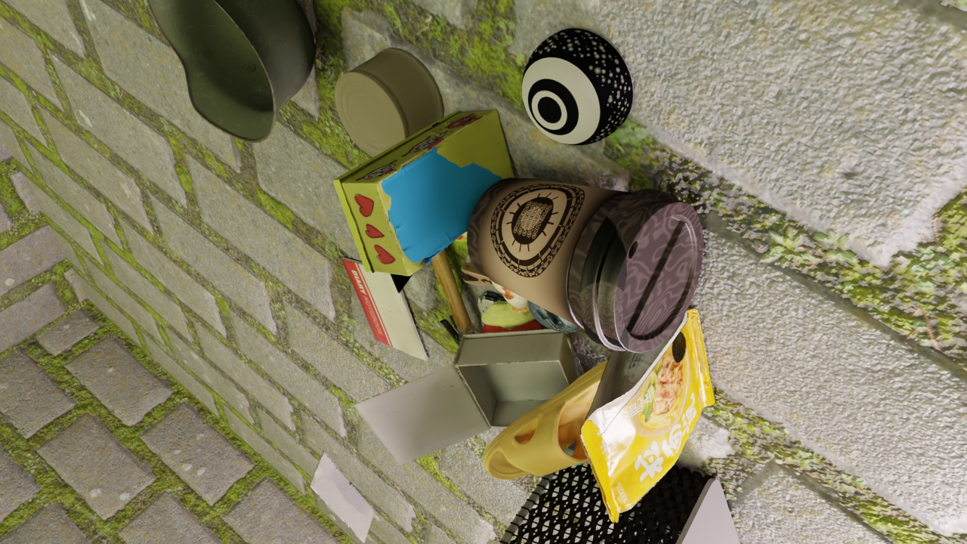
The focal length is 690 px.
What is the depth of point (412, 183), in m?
0.78
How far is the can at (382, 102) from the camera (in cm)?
90.6
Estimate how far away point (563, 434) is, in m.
1.08
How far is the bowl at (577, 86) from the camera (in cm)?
71.7
